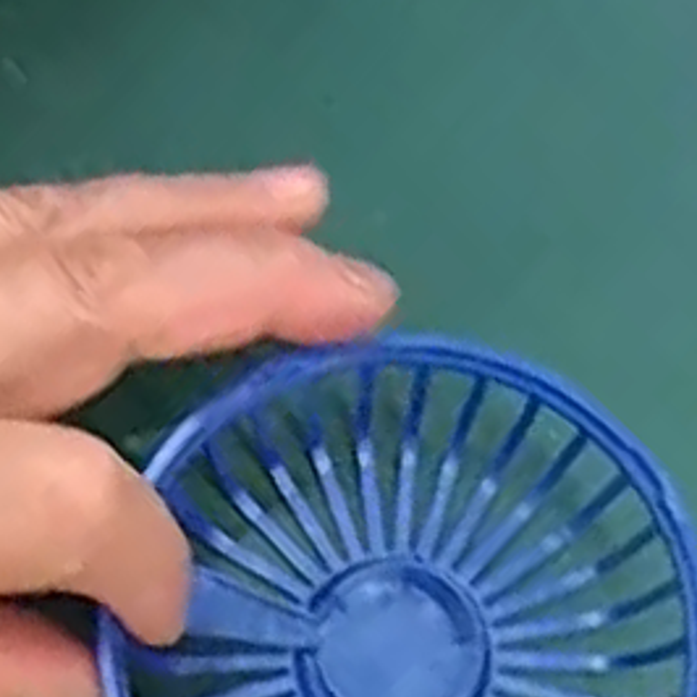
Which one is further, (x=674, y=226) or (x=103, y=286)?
(x=674, y=226)

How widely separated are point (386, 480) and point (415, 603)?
0.89 inches

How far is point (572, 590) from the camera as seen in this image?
0.822ft

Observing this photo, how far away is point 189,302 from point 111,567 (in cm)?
4.0

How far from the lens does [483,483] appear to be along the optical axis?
25.7cm

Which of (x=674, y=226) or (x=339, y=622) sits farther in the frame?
(x=674, y=226)

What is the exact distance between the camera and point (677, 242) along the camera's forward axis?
0.27m

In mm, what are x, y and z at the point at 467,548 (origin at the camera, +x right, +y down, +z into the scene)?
(21, 35, 253)

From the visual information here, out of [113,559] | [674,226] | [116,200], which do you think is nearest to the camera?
[113,559]

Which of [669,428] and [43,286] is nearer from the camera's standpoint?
[43,286]

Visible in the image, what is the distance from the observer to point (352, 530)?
0.26m

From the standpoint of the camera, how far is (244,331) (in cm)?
21.7

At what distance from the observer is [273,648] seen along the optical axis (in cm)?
24.5

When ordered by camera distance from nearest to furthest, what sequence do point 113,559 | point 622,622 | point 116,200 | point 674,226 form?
point 113,559 < point 116,200 < point 622,622 < point 674,226

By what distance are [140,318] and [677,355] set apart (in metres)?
0.11

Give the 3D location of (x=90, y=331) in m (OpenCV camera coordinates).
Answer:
(-0.037, -0.002, 0.207)

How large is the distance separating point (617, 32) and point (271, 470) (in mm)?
111

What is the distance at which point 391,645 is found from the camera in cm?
24.7

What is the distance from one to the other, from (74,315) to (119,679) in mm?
55

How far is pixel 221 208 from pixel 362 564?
0.216 ft

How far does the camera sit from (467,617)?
0.25 m

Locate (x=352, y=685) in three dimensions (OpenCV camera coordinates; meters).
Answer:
(0.001, 0.057, 0.244)

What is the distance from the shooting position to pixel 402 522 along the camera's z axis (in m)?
0.25
